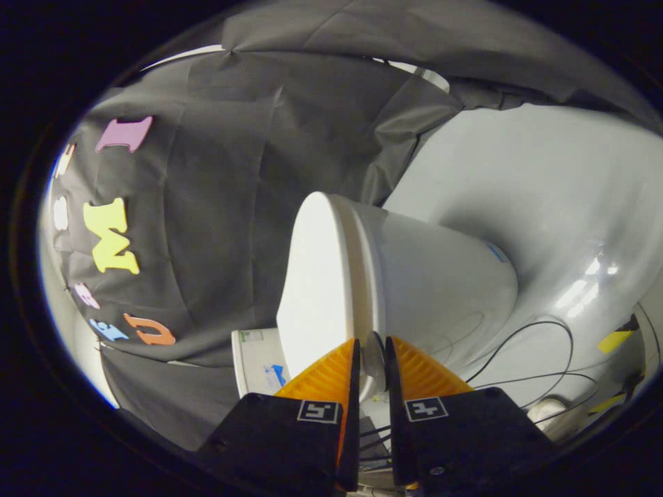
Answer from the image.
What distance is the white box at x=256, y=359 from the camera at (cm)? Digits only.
50.5

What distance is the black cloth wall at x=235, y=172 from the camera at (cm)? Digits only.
75.3

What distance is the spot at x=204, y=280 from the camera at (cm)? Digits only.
95.5

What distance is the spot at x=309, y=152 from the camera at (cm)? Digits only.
77.2

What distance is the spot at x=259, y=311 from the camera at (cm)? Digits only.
118.7

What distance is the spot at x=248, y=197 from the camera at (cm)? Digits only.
83.1

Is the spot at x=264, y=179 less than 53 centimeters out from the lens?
no

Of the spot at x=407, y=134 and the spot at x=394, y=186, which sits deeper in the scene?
spot at x=394, y=186

